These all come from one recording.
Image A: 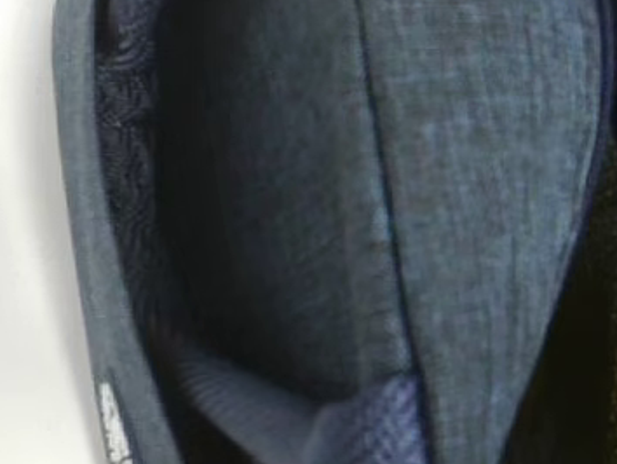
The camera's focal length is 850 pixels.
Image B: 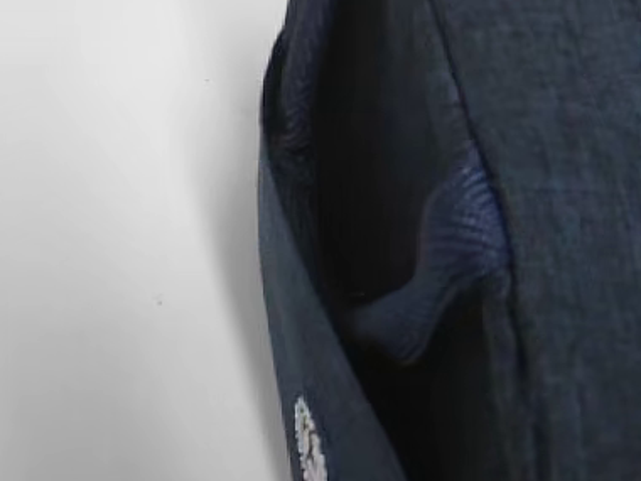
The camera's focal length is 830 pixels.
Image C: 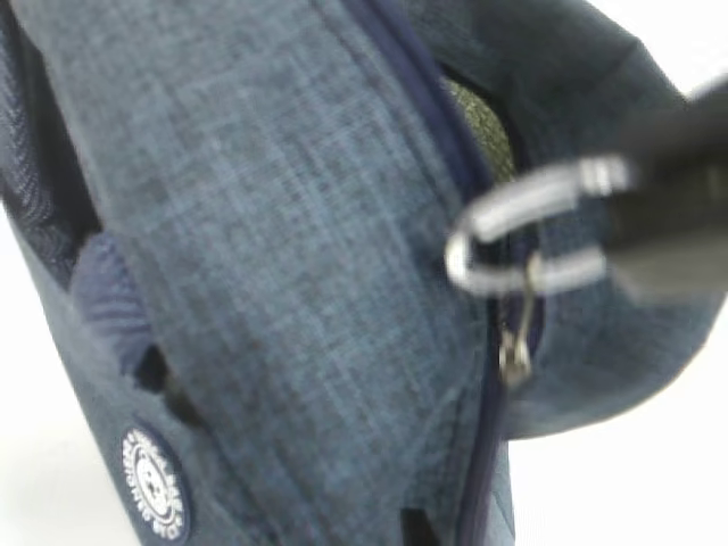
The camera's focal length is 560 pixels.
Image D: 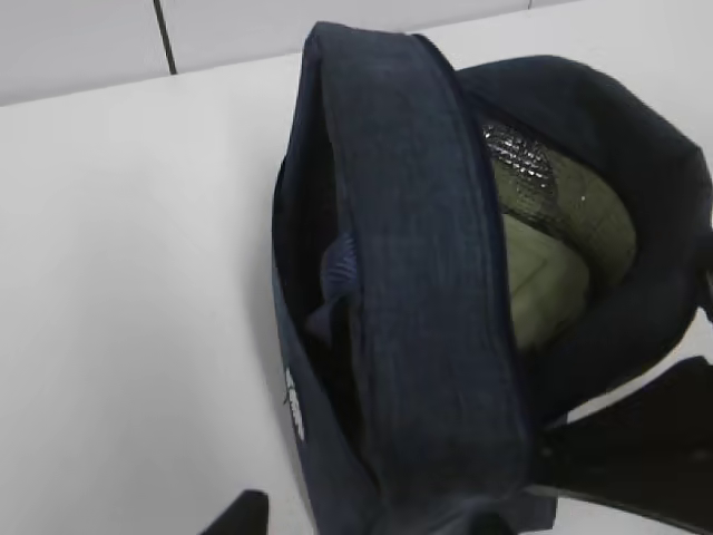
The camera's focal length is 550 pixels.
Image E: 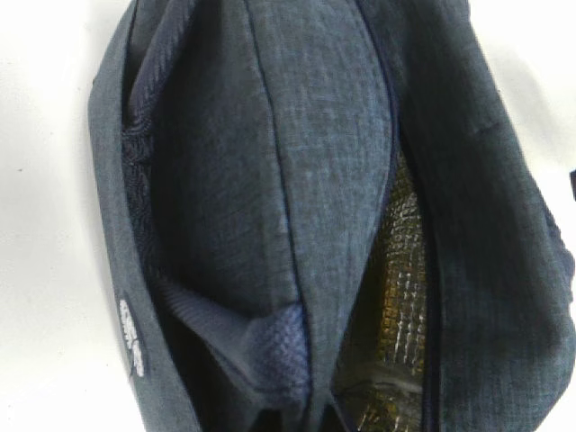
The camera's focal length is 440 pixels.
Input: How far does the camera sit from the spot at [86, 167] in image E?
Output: 301mm
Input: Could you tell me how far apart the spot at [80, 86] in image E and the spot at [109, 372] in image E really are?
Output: 193mm
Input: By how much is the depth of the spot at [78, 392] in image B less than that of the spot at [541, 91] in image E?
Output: 130mm
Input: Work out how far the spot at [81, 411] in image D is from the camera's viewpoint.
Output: 345mm
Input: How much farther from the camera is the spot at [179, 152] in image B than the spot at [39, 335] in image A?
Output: 106mm
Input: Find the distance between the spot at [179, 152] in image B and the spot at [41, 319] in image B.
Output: 103mm
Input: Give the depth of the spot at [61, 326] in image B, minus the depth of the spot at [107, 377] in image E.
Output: 87mm
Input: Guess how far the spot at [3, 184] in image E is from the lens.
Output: 281mm
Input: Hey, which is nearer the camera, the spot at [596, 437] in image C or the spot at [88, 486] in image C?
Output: the spot at [88, 486] in image C
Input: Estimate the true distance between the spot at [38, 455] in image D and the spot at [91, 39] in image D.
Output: 343mm
